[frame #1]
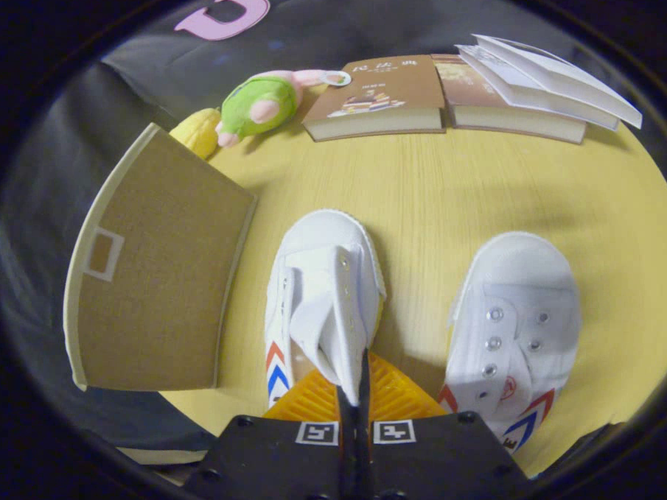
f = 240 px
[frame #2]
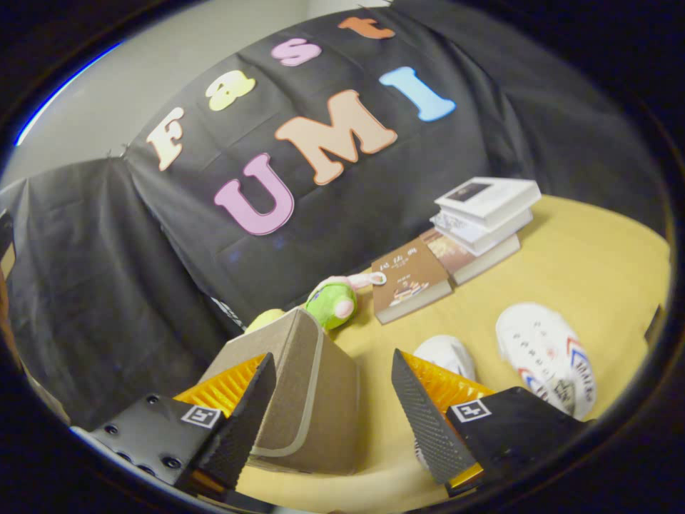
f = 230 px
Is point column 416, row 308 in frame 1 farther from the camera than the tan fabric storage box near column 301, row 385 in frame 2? No.
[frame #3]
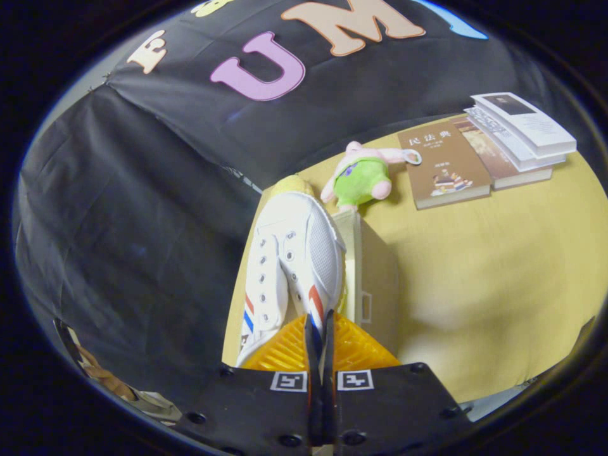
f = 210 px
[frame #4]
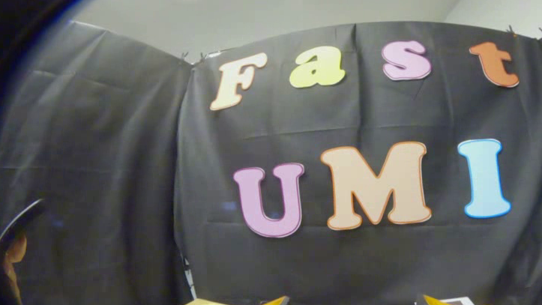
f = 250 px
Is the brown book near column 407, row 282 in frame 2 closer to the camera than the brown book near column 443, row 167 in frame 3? No.
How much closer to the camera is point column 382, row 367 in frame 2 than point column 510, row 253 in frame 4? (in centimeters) 9.4 cm.
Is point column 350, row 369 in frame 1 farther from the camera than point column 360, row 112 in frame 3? No.
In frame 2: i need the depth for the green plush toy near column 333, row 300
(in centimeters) About 51.7 cm.
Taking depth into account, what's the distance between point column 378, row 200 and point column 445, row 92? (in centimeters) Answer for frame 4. About 57.3 cm.
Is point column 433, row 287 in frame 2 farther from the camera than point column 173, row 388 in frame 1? Yes.
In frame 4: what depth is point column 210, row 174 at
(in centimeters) About 114.2 cm.
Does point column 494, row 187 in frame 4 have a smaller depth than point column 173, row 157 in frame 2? Yes.
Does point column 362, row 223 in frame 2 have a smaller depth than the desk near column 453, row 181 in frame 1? No.
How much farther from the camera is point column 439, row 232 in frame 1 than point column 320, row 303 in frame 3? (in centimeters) 5.7 cm.
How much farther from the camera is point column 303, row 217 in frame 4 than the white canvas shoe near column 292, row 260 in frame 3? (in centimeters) 73.3 cm.
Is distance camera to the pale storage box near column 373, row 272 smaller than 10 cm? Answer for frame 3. No.
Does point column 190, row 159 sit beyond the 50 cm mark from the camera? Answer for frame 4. Yes.
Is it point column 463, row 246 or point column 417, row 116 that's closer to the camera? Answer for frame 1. Point column 463, row 246.
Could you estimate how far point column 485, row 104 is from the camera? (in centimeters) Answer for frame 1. About 16.9 cm.
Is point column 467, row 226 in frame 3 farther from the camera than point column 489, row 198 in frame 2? No.
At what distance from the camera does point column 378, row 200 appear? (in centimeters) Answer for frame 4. About 76.9 cm.
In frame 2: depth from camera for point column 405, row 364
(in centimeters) About 11.7 cm.
